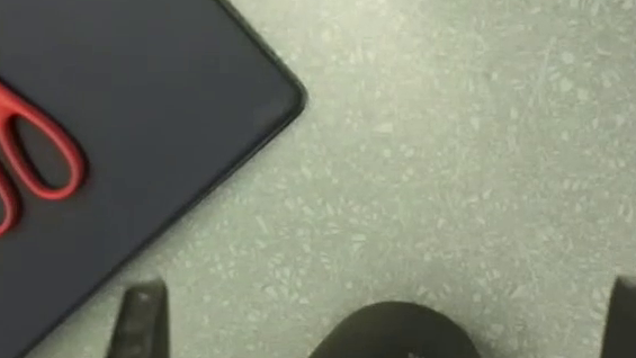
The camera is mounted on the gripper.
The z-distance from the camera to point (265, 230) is 36.8 cm.
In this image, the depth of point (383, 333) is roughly 32.6 cm.
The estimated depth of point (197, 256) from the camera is 38.0 cm.
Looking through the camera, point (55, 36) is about 34.8 cm away.
